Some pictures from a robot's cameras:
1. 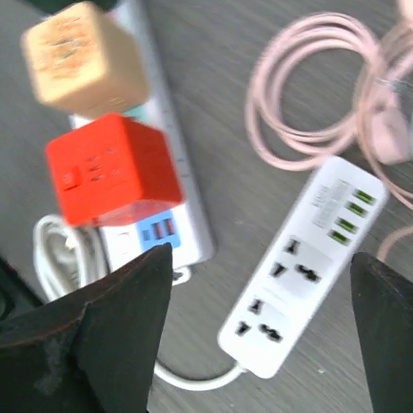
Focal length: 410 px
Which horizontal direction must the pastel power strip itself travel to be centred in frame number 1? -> Left
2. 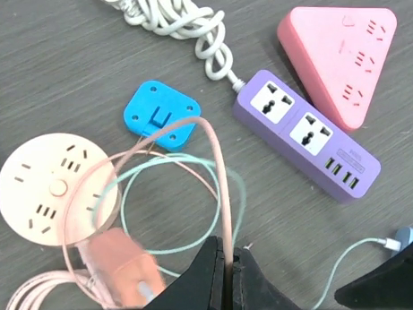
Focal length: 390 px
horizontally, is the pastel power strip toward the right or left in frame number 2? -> Right
